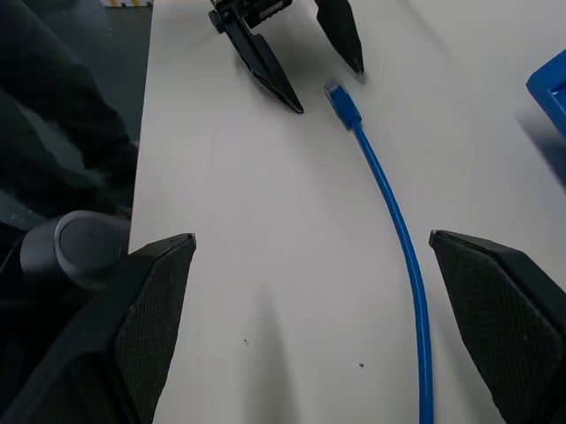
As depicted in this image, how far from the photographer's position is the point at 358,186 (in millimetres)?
197

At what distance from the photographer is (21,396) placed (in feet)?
0.170

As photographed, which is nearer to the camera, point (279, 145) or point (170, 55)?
point (279, 145)

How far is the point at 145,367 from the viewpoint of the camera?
66 millimetres

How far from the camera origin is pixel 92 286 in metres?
0.338

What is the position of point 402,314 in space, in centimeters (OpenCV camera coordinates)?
(5.7, 4.6, 15.8)

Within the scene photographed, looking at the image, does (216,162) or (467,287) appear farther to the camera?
(216,162)

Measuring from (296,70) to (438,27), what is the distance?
0.112 meters

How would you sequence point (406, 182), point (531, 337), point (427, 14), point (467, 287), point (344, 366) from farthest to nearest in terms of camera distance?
point (427, 14), point (406, 182), point (344, 366), point (467, 287), point (531, 337)

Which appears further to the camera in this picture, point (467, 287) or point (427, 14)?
point (427, 14)

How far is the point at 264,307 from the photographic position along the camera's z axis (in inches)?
6.77

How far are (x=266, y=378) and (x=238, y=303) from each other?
0.124 feet

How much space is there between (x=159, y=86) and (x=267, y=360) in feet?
0.710

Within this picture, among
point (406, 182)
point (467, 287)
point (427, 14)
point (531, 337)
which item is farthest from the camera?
point (427, 14)

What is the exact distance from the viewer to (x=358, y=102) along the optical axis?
0.753 ft

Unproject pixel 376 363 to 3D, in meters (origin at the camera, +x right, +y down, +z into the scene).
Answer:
(0.042, 0.065, 0.150)

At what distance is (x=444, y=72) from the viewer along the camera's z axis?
0.767 ft

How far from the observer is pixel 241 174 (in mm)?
216

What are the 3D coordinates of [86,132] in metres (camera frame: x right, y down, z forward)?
(-0.470, -0.198, 0.852)

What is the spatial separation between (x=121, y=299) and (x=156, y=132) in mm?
202

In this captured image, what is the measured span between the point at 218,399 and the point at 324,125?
0.165 metres

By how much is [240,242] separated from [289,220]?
30mm

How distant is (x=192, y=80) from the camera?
265 mm
